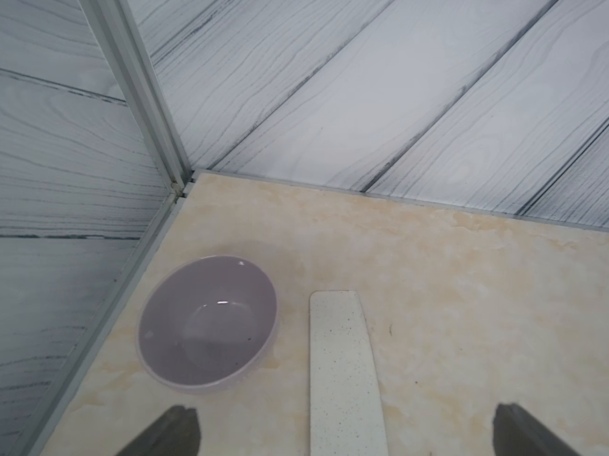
<question>gripper close to the knife near (341, 376): should it move right or left to back off?</question>
<answer>left</answer>
<question>Which way, left or right, should the knife near (341, 376) be dragged across the image to reach the lavender bowl near (209, 322)?</question>
<answer>left</answer>
<question>If the camera-carrying gripper advances 20 centimeters, do the fingertips travel past the point even with the lavender bowl near (209, 322)?</question>
<answer>Yes</answer>
